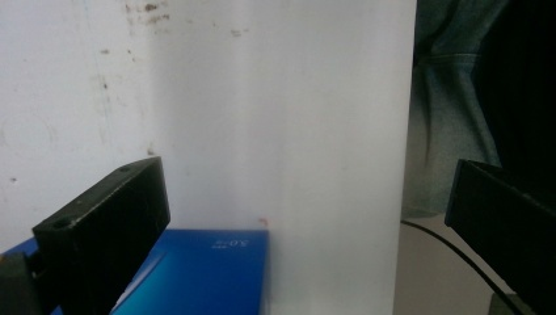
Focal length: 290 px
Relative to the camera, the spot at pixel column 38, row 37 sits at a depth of 26.7 cm.
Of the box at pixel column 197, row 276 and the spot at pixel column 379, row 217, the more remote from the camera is the spot at pixel column 379, row 217.
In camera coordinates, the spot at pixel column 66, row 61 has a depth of 27.1 cm.
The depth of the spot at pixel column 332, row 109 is 27.6 cm.
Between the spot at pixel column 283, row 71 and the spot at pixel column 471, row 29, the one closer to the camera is the spot at pixel column 283, row 71.
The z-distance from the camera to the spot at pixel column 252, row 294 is 21.5 cm.
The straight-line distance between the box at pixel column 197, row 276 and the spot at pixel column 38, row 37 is 26.7 cm.
